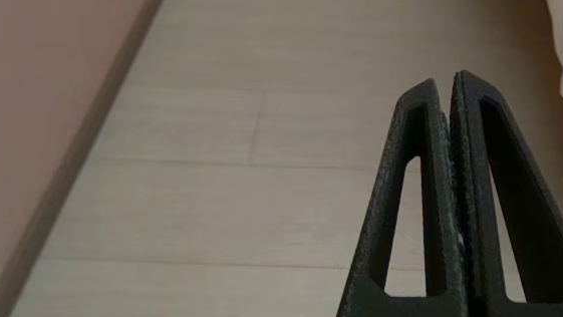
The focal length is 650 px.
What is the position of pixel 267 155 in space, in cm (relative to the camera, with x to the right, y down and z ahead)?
(-1.8, -0.5, 109.9)

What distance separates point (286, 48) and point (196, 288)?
568mm

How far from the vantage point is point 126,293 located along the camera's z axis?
36.66 inches

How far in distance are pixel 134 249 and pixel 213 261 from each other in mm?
115

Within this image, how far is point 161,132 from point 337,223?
0.358m

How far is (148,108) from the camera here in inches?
47.11

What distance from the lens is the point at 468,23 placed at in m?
1.368

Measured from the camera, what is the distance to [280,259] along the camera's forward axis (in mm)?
949

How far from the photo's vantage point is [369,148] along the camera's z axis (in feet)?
3.574

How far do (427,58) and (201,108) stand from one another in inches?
17.81

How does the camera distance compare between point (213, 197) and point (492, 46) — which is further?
point (492, 46)

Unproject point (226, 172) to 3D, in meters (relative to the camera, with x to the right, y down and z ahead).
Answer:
(-0.082, 0.020, 1.078)

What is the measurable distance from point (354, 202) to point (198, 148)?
285 millimetres

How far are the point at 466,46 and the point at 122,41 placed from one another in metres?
0.669

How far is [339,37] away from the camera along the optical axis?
134.2cm

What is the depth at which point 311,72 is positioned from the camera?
125.8 cm

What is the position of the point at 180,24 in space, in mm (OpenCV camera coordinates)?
(-202, -279, 1392)

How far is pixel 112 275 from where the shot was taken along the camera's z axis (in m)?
0.954

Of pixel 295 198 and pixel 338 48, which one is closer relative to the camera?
pixel 295 198

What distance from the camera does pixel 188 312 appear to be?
0.903 meters
